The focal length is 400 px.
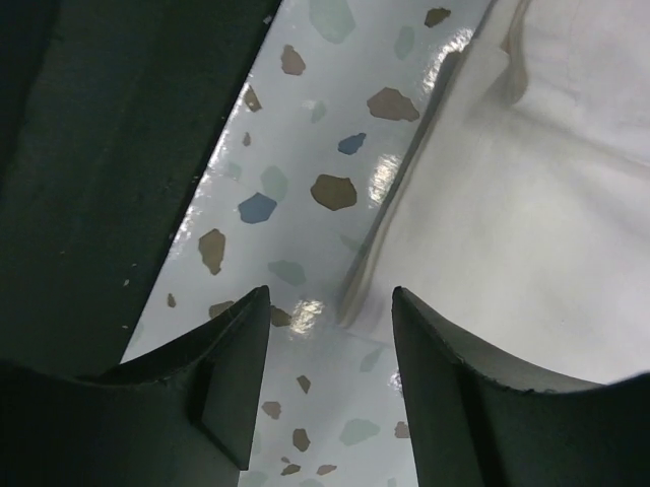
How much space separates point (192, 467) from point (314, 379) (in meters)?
0.12

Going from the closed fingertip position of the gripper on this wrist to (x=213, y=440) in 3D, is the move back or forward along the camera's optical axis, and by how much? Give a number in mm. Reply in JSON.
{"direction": "back", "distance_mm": 67}

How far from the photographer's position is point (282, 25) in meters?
0.15

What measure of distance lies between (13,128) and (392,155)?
0.463 ft

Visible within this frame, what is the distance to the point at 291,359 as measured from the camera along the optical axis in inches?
7.21

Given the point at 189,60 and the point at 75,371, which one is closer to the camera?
the point at 189,60

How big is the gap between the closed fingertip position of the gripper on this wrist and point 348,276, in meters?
0.03

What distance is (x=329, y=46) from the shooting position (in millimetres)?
149

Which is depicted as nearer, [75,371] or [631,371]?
[75,371]

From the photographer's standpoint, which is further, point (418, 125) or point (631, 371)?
point (631, 371)

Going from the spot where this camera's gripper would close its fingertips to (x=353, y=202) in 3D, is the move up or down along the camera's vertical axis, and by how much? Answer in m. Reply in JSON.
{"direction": "up", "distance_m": 0.038}

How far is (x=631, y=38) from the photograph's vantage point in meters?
0.16

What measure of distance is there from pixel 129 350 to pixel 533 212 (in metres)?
0.19

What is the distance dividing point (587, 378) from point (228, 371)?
19.1 cm

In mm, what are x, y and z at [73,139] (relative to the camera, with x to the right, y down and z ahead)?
(-96, -41, 147)

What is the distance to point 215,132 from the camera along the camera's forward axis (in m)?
0.15

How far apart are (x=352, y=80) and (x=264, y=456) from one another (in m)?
0.18

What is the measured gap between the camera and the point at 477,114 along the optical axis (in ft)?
0.53

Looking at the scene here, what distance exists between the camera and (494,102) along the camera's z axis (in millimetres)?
160

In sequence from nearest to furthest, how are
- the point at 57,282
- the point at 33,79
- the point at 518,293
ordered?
the point at 33,79
the point at 57,282
the point at 518,293

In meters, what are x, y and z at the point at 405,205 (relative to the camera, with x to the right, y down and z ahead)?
(0.030, -0.019, 0.168)

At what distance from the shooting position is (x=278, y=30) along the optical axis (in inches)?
5.75

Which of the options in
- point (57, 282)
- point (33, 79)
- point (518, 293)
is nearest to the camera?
point (33, 79)

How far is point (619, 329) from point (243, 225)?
186mm

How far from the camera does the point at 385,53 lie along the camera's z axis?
151 millimetres

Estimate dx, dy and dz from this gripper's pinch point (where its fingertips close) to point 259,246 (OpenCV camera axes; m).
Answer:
(-0.029, -0.019, 0.018)

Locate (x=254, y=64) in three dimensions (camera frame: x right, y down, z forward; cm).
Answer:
(-2.9, -6.9, 14.8)
